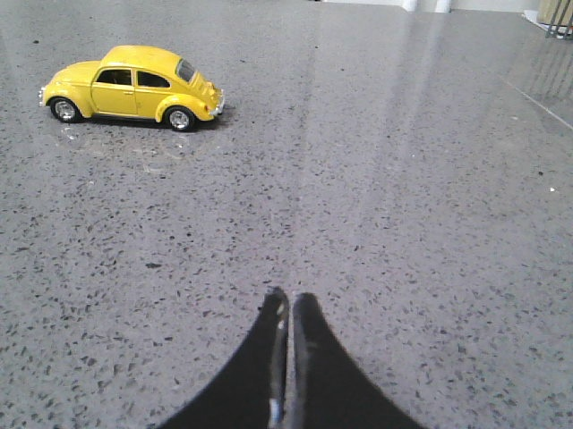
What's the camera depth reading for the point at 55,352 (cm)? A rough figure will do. roughly 15 centimeters
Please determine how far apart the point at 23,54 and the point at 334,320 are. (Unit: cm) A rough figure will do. roughly 34 centimeters
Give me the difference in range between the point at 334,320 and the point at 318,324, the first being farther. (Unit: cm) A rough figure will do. roughly 7 centimeters
